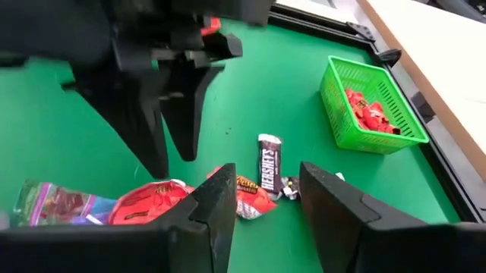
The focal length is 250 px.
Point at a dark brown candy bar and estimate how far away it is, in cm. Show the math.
Location: (270, 142)
Opposite edges: (258, 164), (280, 164)
Size in pixels = 280 − 258 = 22 px
True size ≈ 2.7 cm
Distance from the camera = focal length × true size / size in pixels = 250 × 2.7 / 22 = 30.7 cm
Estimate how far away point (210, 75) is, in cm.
18.4
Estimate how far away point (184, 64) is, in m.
0.183
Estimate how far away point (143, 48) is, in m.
0.127
